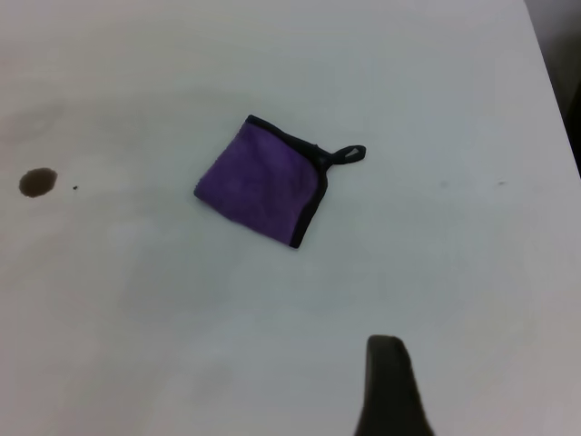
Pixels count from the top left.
Question: Width across the stain at 39,181, please. Answer in centimeters. Format: JSON
Answer: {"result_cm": 3.4}

Question: camera to the stain at 39,181 distance pls
Answer in centimeters. Format: JSON
Answer: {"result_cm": 55.6}

Question: Distance of the purple rag from the lens, in centimeters? Format: JSON
Answer: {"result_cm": 55.0}

